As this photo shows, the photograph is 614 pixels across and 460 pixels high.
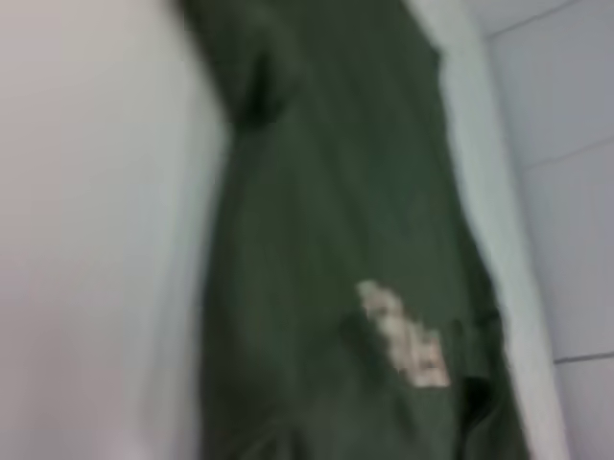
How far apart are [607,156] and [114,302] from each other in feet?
3.437

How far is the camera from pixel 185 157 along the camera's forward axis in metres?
0.267

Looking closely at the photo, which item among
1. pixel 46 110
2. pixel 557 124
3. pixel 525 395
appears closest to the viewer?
pixel 46 110

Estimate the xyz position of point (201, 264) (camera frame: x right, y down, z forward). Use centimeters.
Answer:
(-4.3, 1.3, 25.2)

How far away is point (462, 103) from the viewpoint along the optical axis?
1.002 metres

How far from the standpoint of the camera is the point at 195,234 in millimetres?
255

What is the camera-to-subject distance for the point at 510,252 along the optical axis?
3.291ft

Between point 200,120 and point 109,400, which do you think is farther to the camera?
point 200,120

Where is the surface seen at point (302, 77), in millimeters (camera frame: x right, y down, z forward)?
(1, -108, 401)

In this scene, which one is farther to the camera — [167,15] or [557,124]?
[557,124]

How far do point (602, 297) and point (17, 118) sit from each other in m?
0.972

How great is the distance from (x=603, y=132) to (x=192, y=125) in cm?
99.3

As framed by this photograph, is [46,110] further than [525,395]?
No

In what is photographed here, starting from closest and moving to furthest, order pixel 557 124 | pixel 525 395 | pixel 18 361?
pixel 18 361 → pixel 525 395 → pixel 557 124

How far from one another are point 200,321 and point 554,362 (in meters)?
0.864

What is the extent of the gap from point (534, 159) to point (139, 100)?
100.4 centimetres

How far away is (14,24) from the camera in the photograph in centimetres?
20.4

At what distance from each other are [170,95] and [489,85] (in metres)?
1.079

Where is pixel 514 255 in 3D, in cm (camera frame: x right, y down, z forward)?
(37.5, 3.8, 103.1)

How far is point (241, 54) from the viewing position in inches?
13.30

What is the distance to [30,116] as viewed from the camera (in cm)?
19.7

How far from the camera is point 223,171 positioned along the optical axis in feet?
0.939

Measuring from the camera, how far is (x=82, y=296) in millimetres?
193
